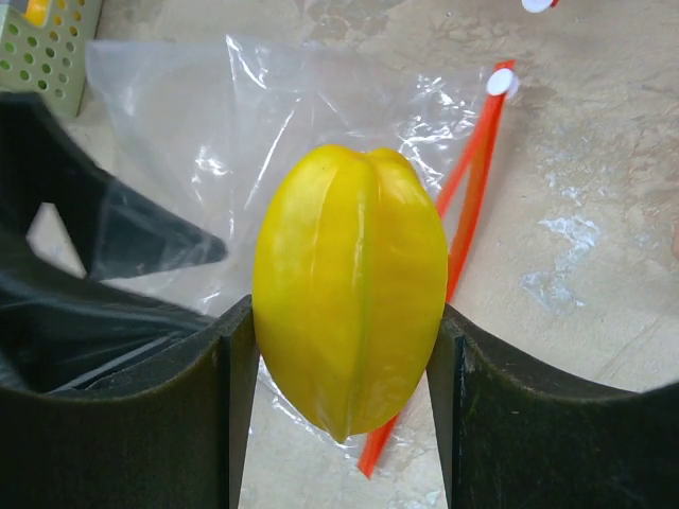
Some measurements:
### distance the surface at x=499, y=58 and the surface at x=605, y=300
168 mm

### From the camera's viewpoint, is the surface at x=499, y=58 closer in than the surface at x=402, y=280? Answer yes or no.
no

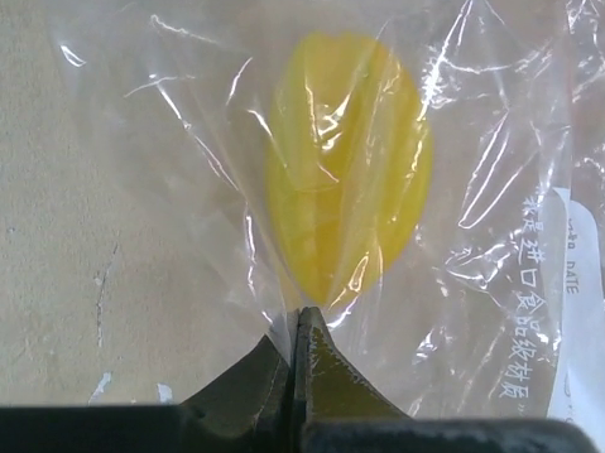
### distance the surface at x=404, y=109 and the surface at x=233, y=91
70 mm

### From the camera's viewpoint, is the surface at x=125, y=352 closer in than the surface at x=557, y=144? Answer yes or no.
yes

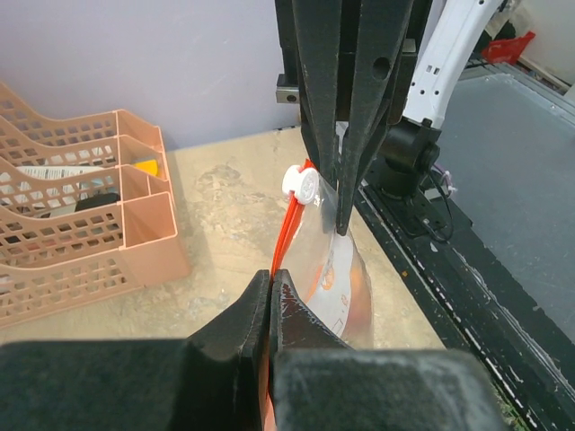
### distance the surface at x=44, y=276 and the surface at x=446, y=14
580 mm

### From the camera's viewpoint, is the surface at x=276, y=50 closer in than the surface at x=545, y=19? Answer yes or no.
yes

